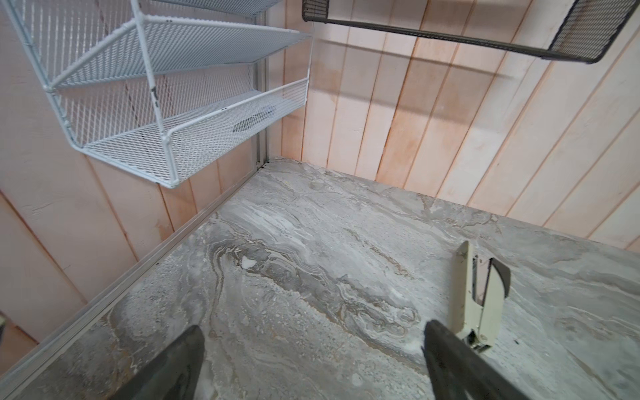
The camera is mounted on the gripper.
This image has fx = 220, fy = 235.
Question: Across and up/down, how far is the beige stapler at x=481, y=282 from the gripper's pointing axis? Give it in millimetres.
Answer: 223mm to the right, then 127mm down

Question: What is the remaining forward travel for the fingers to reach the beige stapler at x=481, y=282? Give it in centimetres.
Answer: 16cm

